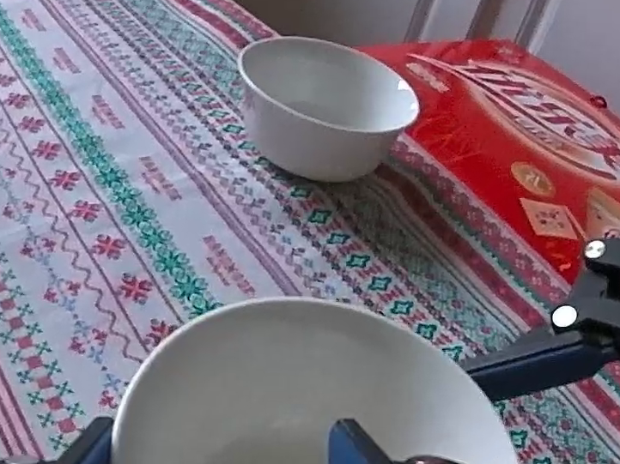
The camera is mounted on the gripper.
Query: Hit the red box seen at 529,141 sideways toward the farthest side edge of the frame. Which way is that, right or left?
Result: left
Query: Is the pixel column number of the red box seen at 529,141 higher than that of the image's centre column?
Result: yes
